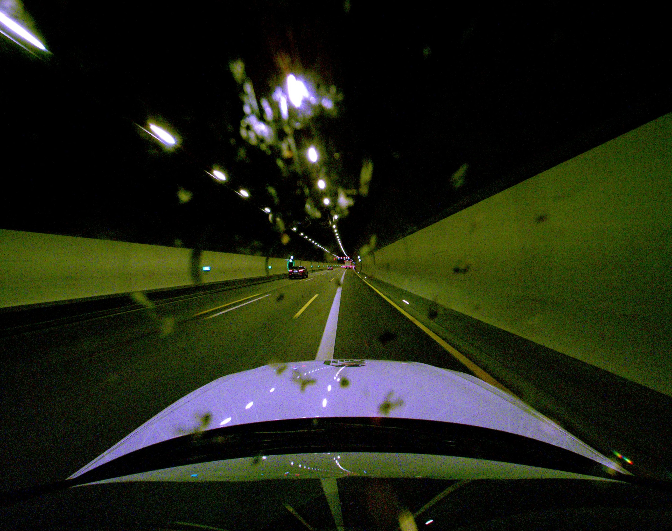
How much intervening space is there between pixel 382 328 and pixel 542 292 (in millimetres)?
3299

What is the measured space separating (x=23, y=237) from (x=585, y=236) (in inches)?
693

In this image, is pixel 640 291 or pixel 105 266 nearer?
pixel 640 291

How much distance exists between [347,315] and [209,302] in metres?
7.45

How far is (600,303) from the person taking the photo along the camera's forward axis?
3.56 meters

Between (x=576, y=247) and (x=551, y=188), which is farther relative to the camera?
(x=551, y=188)

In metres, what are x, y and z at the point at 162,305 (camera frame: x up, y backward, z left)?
(-1.70, -10.41, 7.39)

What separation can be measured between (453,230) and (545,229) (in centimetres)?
370

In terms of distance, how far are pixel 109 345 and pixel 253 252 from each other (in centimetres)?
3013

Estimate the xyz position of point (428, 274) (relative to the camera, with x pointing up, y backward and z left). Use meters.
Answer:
(-0.47, -10.92, -3.80)

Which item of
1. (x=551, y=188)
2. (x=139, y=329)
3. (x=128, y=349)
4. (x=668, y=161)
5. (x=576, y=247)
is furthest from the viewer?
(x=139, y=329)

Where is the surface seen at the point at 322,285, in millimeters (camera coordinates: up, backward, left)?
(-1703, -19977, 1406)

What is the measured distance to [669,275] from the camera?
9.32 ft

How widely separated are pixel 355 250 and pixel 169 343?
5647 cm

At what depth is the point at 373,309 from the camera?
8828 millimetres

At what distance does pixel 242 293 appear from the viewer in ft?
51.7

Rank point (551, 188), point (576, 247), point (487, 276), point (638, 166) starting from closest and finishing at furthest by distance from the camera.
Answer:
1. point (638, 166)
2. point (576, 247)
3. point (551, 188)
4. point (487, 276)

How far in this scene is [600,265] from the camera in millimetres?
3620

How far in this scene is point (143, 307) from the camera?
9.52 meters

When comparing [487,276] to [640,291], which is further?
[487,276]

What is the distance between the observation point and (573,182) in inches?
154

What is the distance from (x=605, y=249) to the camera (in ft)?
11.6

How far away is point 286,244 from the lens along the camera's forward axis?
46.8 metres
